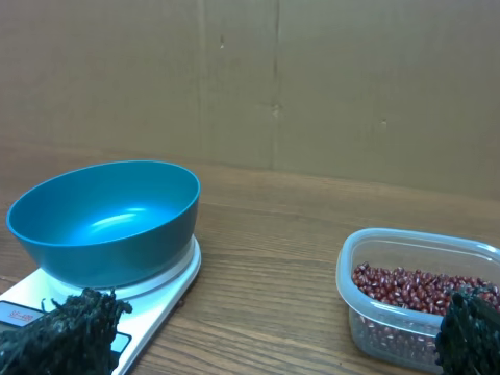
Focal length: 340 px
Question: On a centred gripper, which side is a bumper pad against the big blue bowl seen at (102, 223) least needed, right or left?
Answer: Right

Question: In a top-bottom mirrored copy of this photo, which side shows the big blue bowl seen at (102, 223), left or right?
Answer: Left

